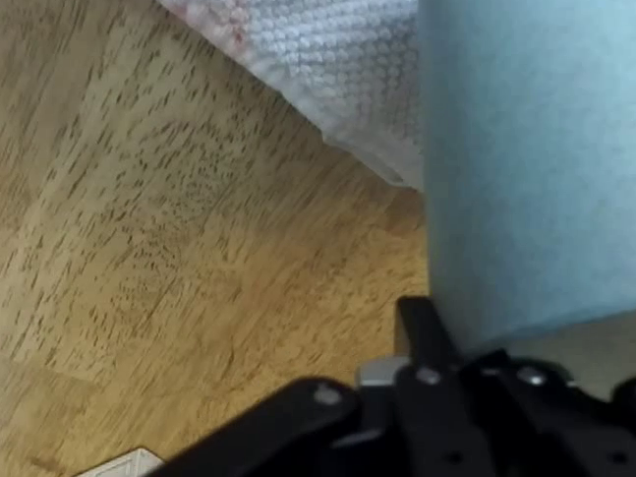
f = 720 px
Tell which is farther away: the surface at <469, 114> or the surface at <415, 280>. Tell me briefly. The surface at <415, 280> is deeper.
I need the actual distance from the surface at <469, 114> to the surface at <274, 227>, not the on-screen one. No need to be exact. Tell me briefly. Around 17 cm.
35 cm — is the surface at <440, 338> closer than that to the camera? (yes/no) yes
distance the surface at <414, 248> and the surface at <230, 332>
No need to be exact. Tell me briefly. Looks like 10 cm.
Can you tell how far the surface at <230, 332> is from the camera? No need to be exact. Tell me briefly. Around 36 cm.
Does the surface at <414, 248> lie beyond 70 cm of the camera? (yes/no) no
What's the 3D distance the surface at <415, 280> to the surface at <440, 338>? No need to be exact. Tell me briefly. I'd say 20 cm.
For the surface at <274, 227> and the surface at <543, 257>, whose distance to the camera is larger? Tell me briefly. The surface at <274, 227>, by depth.
